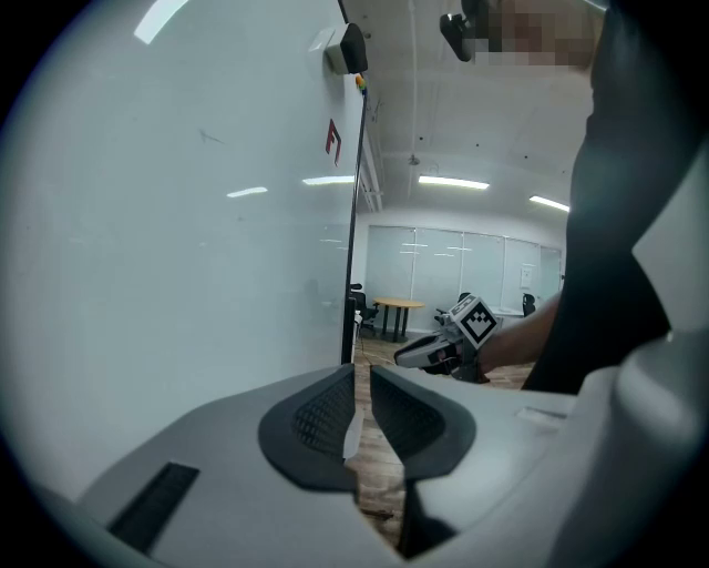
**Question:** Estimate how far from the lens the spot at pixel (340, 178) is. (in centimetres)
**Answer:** 24.6

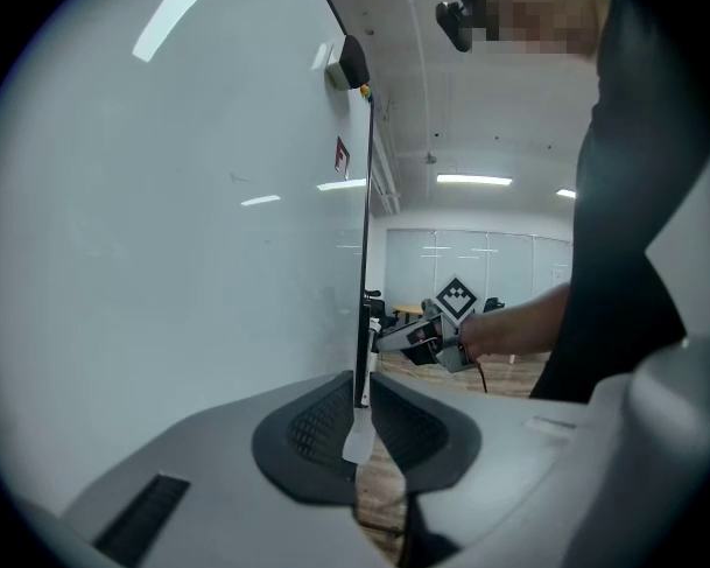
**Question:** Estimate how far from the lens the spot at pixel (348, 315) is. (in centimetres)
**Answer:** 31.3

